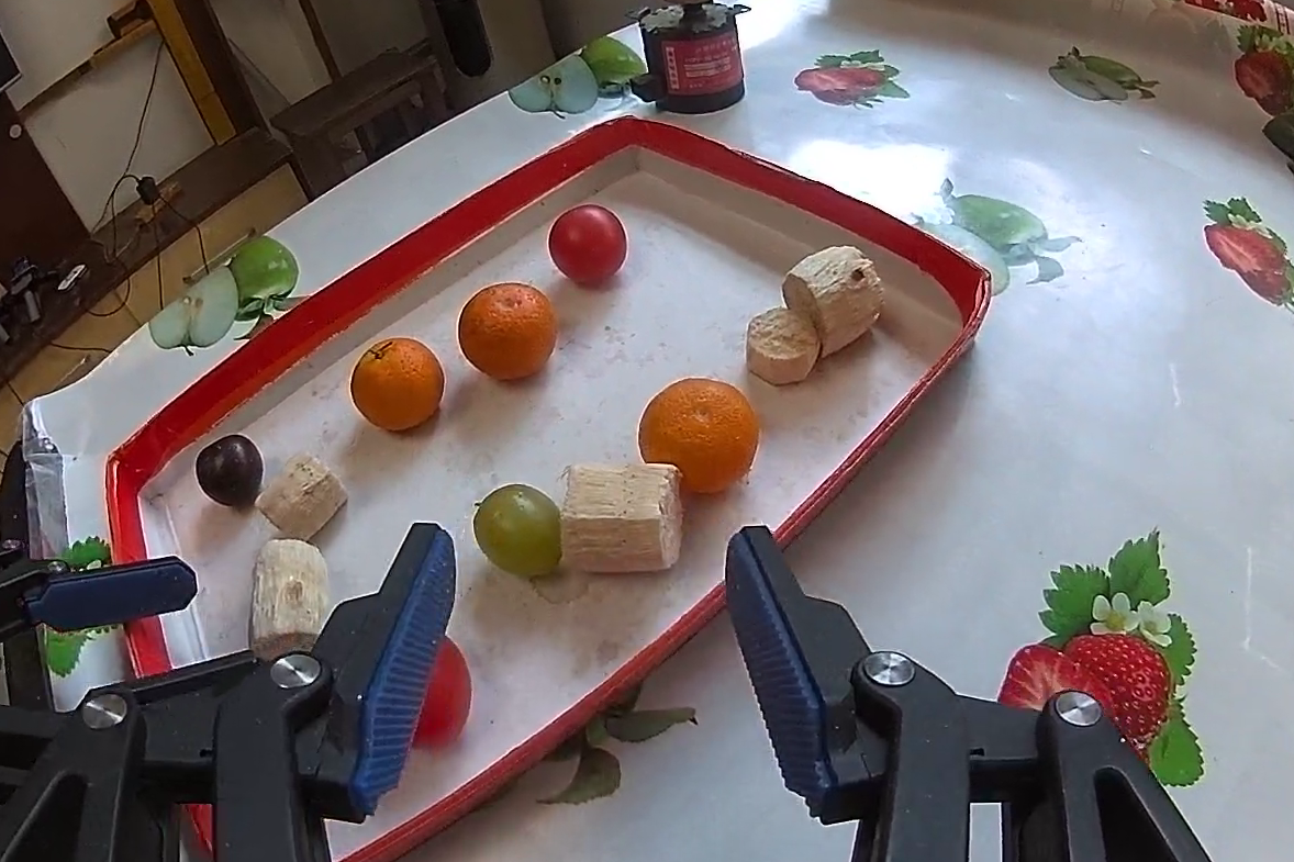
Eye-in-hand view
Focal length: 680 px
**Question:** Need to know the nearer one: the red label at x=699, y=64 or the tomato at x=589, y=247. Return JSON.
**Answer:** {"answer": "tomato"}

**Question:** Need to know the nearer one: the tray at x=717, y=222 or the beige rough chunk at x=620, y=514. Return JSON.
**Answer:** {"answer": "beige rough chunk"}

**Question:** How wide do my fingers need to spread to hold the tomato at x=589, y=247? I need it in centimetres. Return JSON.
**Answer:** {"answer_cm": 3}

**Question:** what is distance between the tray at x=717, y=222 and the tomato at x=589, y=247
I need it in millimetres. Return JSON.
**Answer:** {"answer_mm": 66}

